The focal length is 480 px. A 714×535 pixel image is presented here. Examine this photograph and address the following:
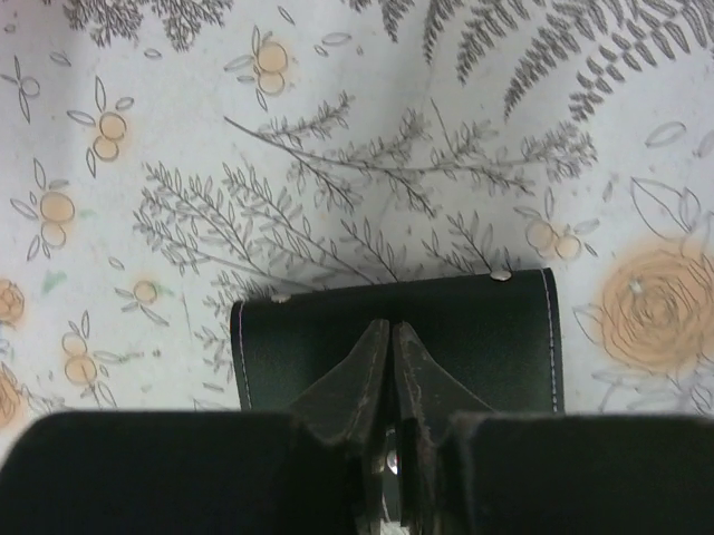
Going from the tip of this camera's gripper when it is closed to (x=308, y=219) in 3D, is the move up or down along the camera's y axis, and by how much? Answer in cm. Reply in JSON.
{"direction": "up", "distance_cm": 3.7}

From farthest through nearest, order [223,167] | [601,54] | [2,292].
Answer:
1. [2,292]
2. [223,167]
3. [601,54]

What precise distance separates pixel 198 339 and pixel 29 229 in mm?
73

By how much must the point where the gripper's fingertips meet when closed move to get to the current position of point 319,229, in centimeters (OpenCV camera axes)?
(-2.3, -3.3, 1.8)

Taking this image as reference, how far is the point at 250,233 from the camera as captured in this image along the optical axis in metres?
0.170

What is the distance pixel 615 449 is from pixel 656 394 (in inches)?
6.18

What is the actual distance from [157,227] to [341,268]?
0.067 m

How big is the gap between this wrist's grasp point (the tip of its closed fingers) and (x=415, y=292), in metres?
0.015

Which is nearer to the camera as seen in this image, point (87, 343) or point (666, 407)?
point (666, 407)

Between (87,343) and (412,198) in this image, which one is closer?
(412,198)

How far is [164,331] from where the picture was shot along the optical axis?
18.1cm

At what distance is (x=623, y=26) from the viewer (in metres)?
0.142

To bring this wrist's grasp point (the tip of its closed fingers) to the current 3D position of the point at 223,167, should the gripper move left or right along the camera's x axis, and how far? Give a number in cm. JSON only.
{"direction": "left", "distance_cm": 5.6}

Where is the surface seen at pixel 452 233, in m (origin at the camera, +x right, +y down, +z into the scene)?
(0.032, -0.011, 0.160)

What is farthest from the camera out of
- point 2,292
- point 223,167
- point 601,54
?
point 2,292

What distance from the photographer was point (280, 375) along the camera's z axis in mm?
159

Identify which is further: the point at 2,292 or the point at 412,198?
the point at 2,292

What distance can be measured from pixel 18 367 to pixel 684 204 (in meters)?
0.246

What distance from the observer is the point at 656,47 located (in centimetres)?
14.2

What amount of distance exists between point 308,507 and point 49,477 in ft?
0.059

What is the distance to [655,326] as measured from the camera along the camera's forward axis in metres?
0.154

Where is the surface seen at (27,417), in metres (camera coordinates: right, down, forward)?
(-0.128, 0.059, 0.196)

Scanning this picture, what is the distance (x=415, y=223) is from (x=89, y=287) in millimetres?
121

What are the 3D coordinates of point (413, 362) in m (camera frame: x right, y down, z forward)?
(0.012, 0.021, 0.103)

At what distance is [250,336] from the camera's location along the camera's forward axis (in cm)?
15.9

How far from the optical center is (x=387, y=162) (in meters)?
0.160

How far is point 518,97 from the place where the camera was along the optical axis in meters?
0.150
